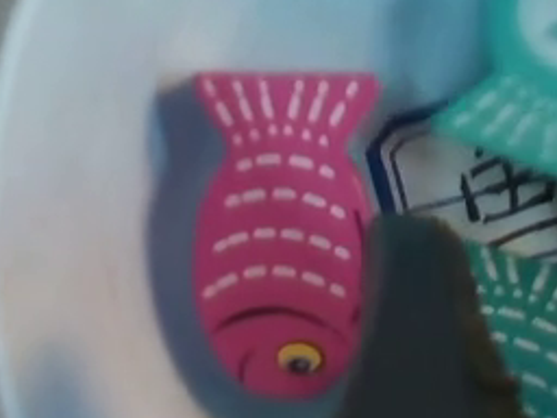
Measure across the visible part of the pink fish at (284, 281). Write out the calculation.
Real size ≈ 3.9 cm
Opposite edges: (283, 397), (287, 75)
Size in pixels = √((287 - 283)² + (397 - 75)²) = 322 px
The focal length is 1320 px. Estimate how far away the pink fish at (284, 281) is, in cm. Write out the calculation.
Depth = focal length · real size / size in pixels = 1320 · 3.9 / 322 = 16.0 cm
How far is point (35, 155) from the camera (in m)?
0.139
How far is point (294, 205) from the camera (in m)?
0.160
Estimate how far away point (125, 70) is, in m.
0.158
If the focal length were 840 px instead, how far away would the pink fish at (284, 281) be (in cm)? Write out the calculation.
Depth = focal length · real size / size in pixels = 840 · 3.9 / 322 = 10.2 cm
